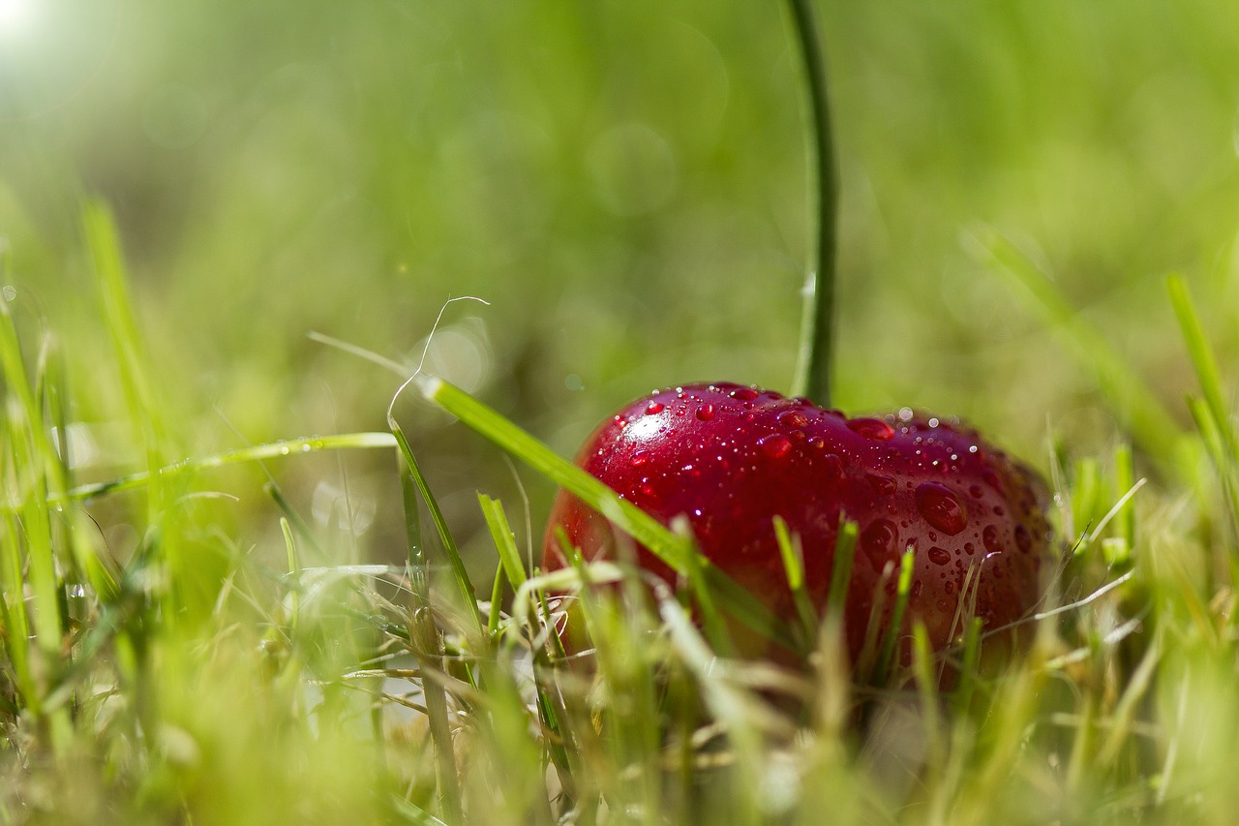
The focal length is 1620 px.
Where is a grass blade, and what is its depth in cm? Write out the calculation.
Position in the image: (605, 504)
Edges: (423, 379), (795, 639)
Apparent size = √((795 - 423)² + (639 - 379)²) = 454 px
Real size ≈ 2.1 cm
Distance = focal length · real size / apparent size = 1620 · 2.1 / 454 = 7.5 cm
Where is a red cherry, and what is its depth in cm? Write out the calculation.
Position in the image: (810, 491)
Edges: (580, 454), (1044, 547)
Apparent size = √((1044 - 580)² + (547 - 454)²) = 473 px
Real size ≈ 2.3 cm
Distance = focal length · real size / apparent size = 1620 · 2.3 / 473 = 7.9 cm
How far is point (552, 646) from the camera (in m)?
0.078
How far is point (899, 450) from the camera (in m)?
0.081
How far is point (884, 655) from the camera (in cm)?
7.5
